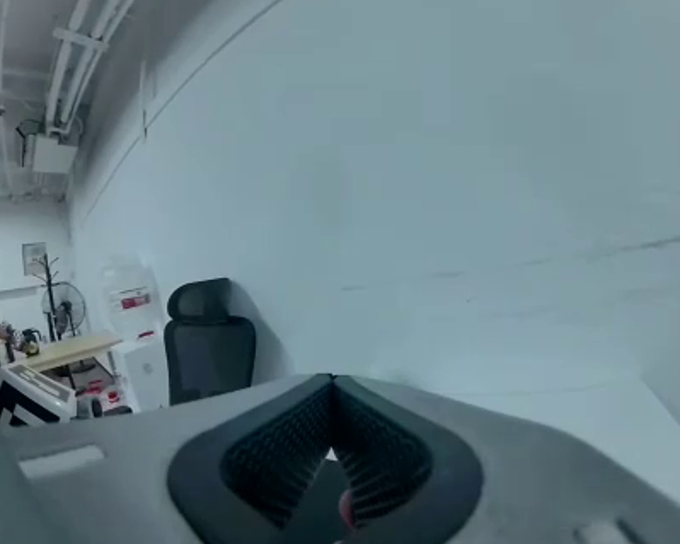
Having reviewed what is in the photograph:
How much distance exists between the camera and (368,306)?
27.26 inches

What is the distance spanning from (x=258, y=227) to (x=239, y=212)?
0.11 meters

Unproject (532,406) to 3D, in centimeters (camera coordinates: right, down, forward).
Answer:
(46.3, 33.4, 51.0)

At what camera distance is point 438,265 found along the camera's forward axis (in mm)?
588

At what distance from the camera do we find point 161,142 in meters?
1.14

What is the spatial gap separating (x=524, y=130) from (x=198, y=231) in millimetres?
1183

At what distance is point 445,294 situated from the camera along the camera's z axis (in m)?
0.59

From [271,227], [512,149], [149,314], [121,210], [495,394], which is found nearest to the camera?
[512,149]

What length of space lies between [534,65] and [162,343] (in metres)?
1.92

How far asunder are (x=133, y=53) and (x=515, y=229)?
2.65 metres

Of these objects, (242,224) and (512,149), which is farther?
(242,224)

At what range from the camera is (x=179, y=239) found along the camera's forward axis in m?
1.12

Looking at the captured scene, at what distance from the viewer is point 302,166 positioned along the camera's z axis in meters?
0.72

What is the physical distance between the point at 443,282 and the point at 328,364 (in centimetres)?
43.4

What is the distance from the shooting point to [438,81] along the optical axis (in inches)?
19.81

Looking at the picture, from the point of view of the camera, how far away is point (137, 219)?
4.543ft

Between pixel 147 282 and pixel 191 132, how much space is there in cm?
90.5

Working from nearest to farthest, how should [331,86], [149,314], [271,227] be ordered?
[331,86]
[271,227]
[149,314]

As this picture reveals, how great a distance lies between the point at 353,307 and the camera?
2.348ft

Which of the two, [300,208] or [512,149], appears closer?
[512,149]

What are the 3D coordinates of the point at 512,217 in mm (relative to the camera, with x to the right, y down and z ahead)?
(375, -112, 493)

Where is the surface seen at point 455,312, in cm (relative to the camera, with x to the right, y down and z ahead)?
(27.5, 10.0, 58.4)

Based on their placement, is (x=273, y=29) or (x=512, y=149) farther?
(x=273, y=29)
